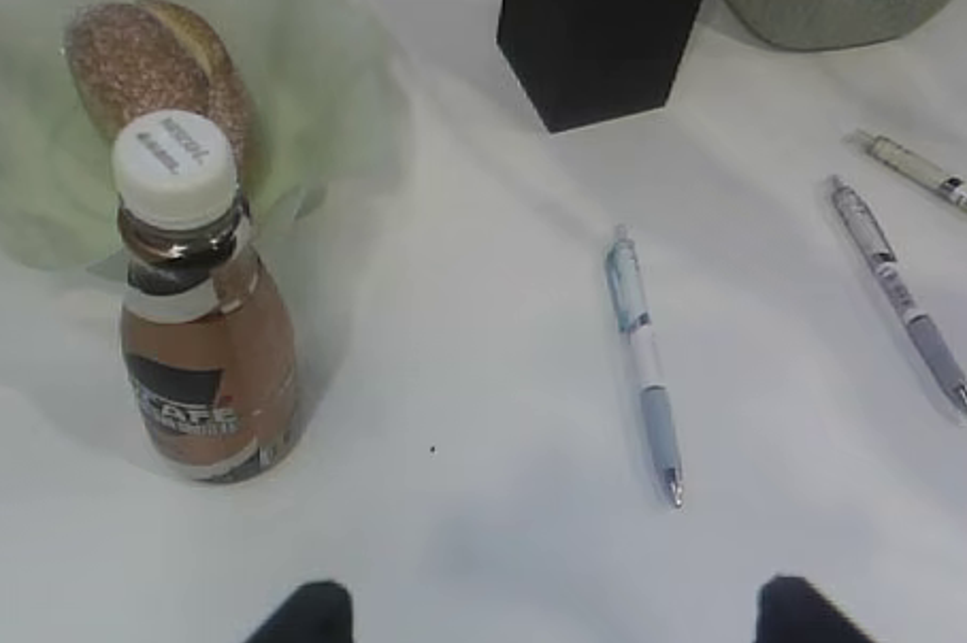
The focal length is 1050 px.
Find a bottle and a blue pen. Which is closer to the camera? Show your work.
Bottle: pixel (207, 343), depth ≈ 33.8 cm
Blue pen: pixel (625, 273), depth ≈ 49.1 cm
Depths: 33.8 < 49.1
Answer: bottle
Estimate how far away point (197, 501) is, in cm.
41.2
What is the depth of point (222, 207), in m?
0.30
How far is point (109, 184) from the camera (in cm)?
47.8
